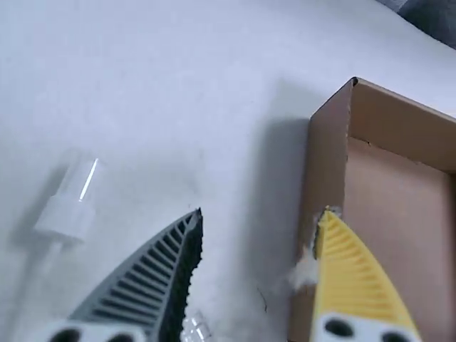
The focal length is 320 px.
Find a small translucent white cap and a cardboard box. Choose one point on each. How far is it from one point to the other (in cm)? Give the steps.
Small translucent white cap: at (65, 220), depth ≈ 15.9 cm
Cardboard box: at (380, 163), depth ≈ 26.2 cm
Difference in the image plane ≈ 20.6 cm
Depth difference = 26.2 - 15.9 = 10.3 cm
Straight-line distance = sqrt(difference in the image plane^2 + depth difference^2) = sqrt(20.6^2 + 10.3^2) = 23.0 cm
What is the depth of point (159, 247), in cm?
10.8
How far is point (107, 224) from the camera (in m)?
0.180
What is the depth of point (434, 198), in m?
0.264
